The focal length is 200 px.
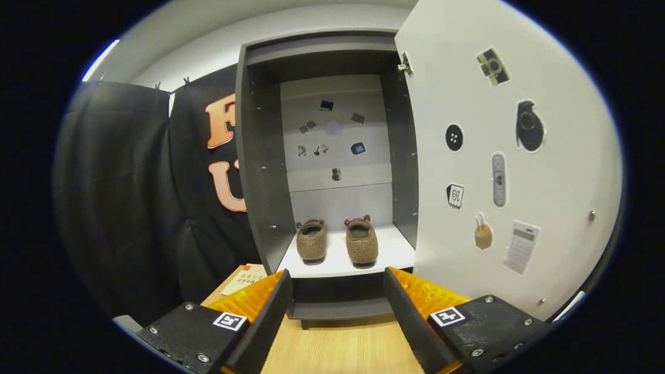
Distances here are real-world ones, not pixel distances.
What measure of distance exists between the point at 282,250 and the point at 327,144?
39.4 centimetres

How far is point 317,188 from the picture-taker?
64.1 cm

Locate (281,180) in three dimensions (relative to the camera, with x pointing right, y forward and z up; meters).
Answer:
(-0.150, 0.568, 0.021)

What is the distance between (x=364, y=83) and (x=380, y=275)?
75.7 cm

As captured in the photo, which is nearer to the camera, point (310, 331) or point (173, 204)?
point (310, 331)

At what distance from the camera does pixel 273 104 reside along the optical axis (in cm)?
52.0

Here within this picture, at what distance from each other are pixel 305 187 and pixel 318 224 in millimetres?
165

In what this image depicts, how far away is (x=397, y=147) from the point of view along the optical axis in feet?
1.745

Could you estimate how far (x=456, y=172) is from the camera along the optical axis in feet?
0.759

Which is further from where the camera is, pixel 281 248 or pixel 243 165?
pixel 281 248

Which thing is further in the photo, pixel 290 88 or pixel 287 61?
pixel 290 88

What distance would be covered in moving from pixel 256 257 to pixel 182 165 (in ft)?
2.382

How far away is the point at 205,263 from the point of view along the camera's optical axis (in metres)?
0.928

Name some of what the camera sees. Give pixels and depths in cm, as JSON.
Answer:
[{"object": "cabinet shelf", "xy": [392, 255], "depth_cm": 44.6}]

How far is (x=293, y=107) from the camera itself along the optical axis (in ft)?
1.976

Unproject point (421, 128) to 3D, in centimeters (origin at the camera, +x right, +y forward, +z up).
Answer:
(16.0, 31.6, 12.1)

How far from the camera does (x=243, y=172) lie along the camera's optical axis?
353mm

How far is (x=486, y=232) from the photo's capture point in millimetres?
170
